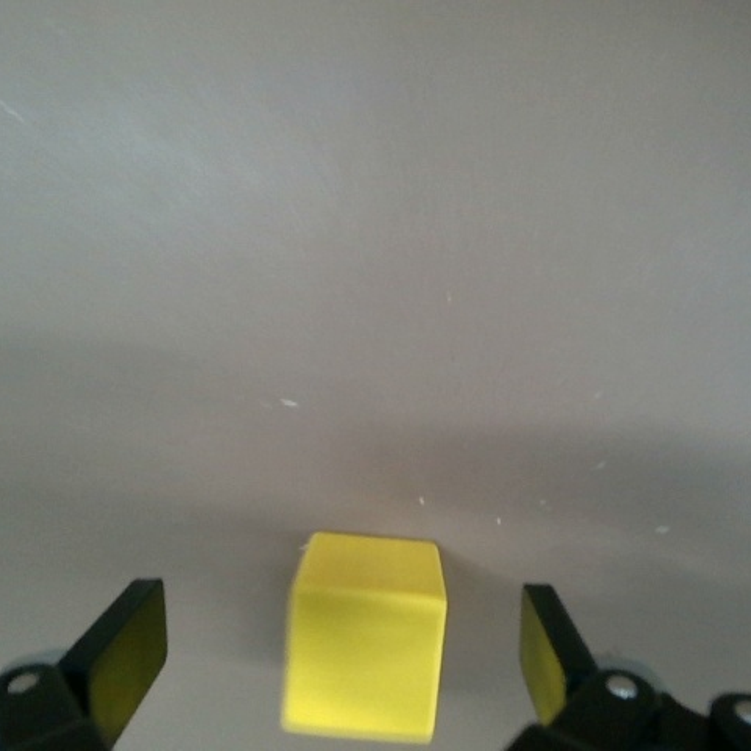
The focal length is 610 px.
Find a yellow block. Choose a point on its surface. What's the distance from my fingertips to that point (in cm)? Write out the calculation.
Where the fingertips would meet: pixel (349, 598), depth ≈ 16.4 cm
Yellow block: pixel (370, 598), depth ≈ 19.5 cm
Ahead = object depth - fingertip depth = 19.5 - 16.4 = 3.1 cm
Right of the fingertips ≈ 0.5 cm
Down from the fingertips ≈ 1.1 cm
Distance = √(ahead² + right² + down²) = √(3.1² + 0.5² + 1.1²) = 3.3 cm
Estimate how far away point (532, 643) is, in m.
0.14
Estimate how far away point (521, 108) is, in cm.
21.8
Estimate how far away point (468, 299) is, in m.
0.23
